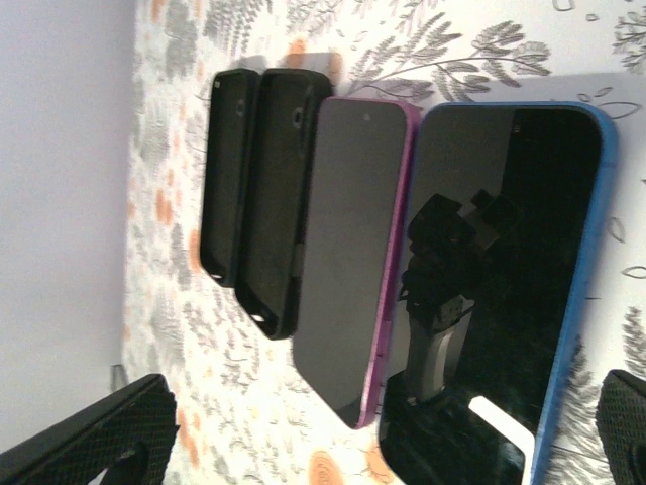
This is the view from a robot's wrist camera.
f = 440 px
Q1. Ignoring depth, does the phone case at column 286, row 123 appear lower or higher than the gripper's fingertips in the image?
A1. Higher.

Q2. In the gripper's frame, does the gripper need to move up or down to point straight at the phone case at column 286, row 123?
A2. Up.

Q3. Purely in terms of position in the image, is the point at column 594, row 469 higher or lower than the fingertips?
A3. Lower.

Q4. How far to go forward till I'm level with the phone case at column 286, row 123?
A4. Roughly 18.6 cm.

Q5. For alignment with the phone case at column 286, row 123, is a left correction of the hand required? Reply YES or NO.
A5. YES

